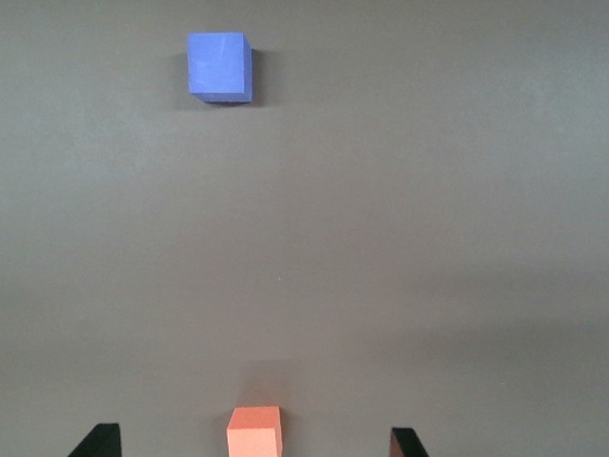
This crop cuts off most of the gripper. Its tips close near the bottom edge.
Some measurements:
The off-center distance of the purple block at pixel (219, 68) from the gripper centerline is 61 mm to the left.
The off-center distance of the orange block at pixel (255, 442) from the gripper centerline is 29 mm to the left.
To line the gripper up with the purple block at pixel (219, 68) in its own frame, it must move 233 mm up.
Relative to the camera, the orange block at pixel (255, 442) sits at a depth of 571 mm.
